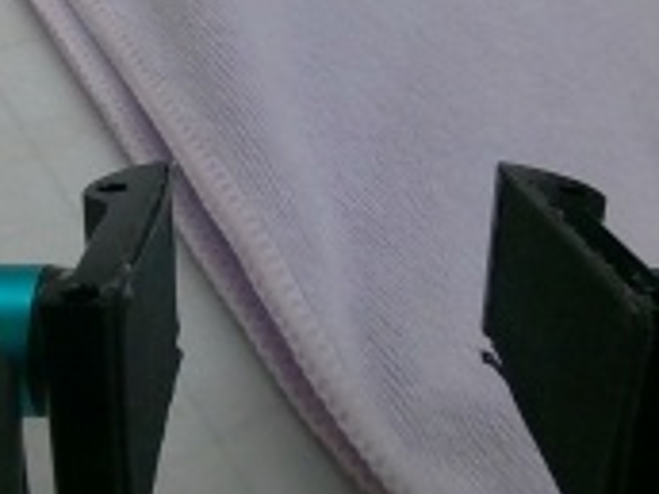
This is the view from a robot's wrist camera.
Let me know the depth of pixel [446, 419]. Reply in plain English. Pixel [446, 419] lies at roughly 142 mm from the camera.
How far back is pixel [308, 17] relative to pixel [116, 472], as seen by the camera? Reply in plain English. In this image, pixel [308, 17] is behind pixel [116, 472] by roughly 127 mm.
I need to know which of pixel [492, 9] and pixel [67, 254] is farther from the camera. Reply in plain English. Out of pixel [492, 9] and pixel [67, 254], the one further from the camera is pixel [492, 9].
